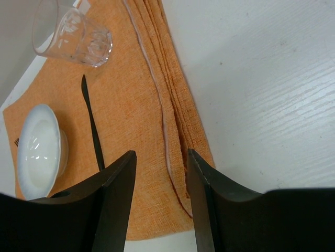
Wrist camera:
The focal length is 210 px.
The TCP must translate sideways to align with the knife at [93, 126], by 116 millimetres left.
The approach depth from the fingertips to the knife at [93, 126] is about 136 millimetres.
